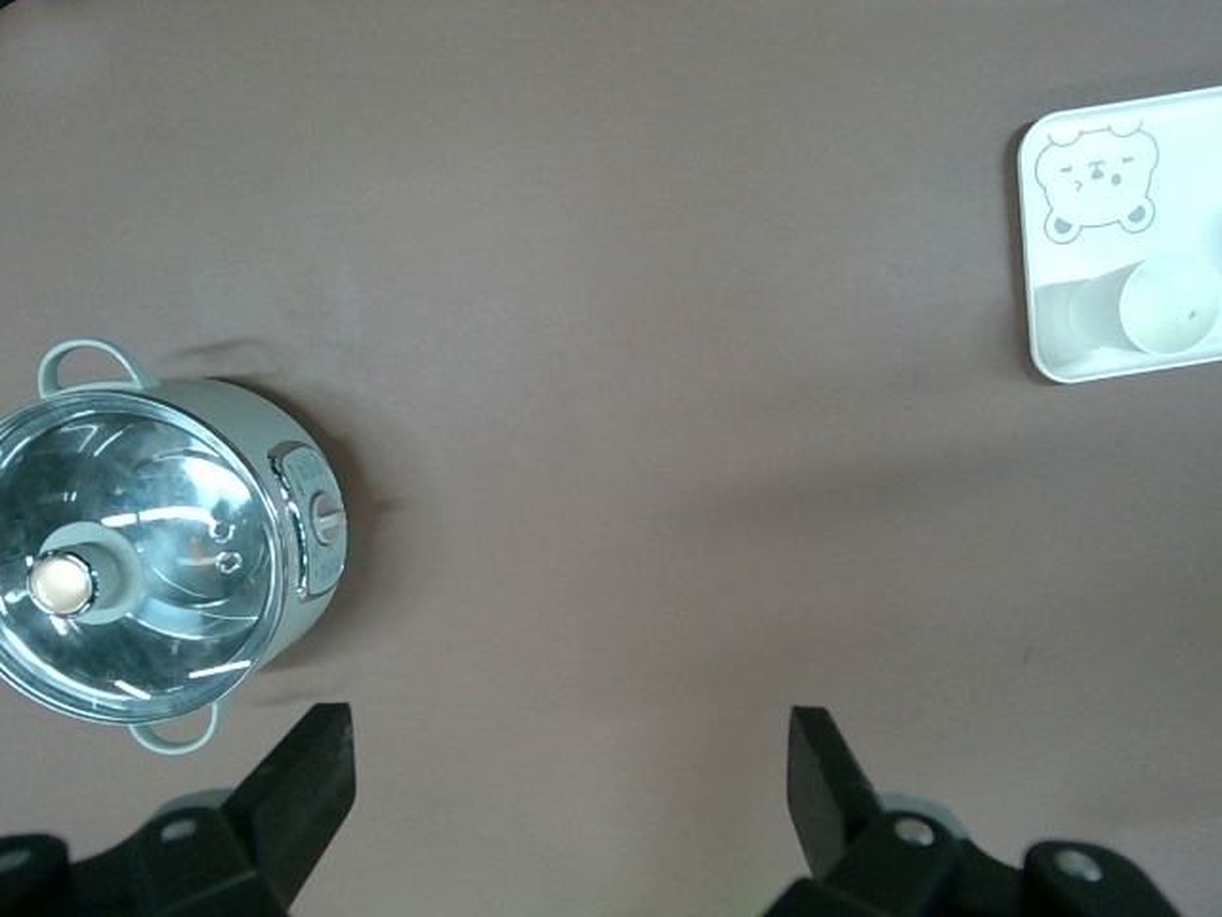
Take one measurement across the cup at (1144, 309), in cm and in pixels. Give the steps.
Actual size: about 7.3 cm
Edges: (1144, 260), (1144, 352)
Apparent size = 352 - 260 = 92 px
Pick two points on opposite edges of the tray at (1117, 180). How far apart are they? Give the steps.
Actual size: about 22.2 cm
Edges: (1118, 103), (1129, 373)
Apparent size = sqrt((1129 - 1118)^2 + (373 - 103)^2) = 270 px
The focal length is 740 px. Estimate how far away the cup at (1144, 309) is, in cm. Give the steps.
Distance from the camera = focal length * actual size / apparent size = 740 * 7.3 / 92 = 58.7 cm
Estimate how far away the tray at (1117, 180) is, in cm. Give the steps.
Distance from the camera = focal length * actual size / apparent size = 740 * 22.2 / 270 = 60.8 cm
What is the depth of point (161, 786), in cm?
68.6
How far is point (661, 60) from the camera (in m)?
0.60
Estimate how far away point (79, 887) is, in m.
0.10
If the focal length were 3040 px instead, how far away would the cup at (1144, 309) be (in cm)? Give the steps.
Distance from the camera = focal length * actual size / apparent size = 3040 * 7.3 / 92 = 241.2 cm
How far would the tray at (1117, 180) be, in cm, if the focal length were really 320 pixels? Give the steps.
Distance from the camera = focal length * actual size / apparent size = 320 * 22.2 / 270 = 26.3 cm
